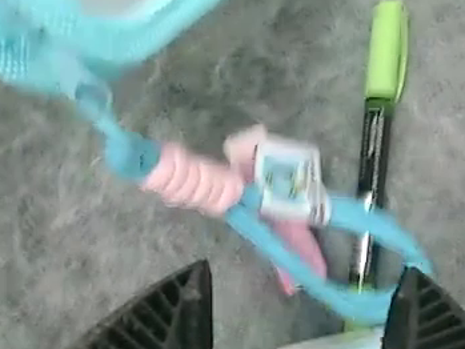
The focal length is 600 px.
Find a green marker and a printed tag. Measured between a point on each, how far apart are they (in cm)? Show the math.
Green marker: at (389, 33), depth ≈ 24.1 cm
Printed tag: at (288, 177), depth ≈ 20.7 cm
Gap across the image ≈ 7.2 cm
Depth gap = 24.1 − 20.7 = 3.4 cm
Total distance = √(gap across the image² + depth gap²) = √(7.2² + 3.4²) = 8.0 cm
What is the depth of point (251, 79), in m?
0.233
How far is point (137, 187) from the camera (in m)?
0.217
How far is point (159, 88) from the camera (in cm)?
22.5
